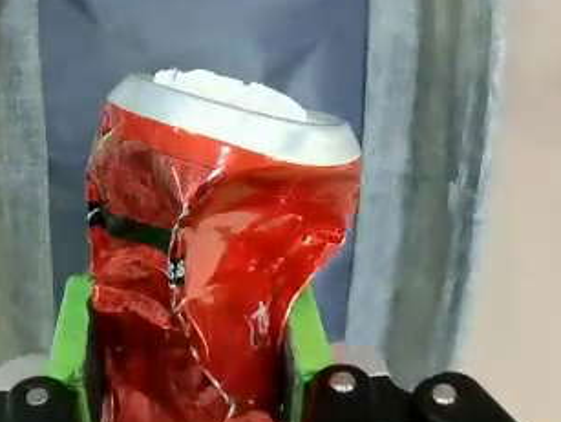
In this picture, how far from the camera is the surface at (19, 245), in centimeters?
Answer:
30.7 centimeters.
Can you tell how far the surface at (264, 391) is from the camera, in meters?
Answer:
0.133 meters.
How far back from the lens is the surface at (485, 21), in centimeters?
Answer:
26.0 centimeters.
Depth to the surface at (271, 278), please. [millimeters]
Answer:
132 millimeters.
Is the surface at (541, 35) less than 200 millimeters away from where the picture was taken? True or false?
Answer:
False.
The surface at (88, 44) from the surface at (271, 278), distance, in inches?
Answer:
7.9 inches.
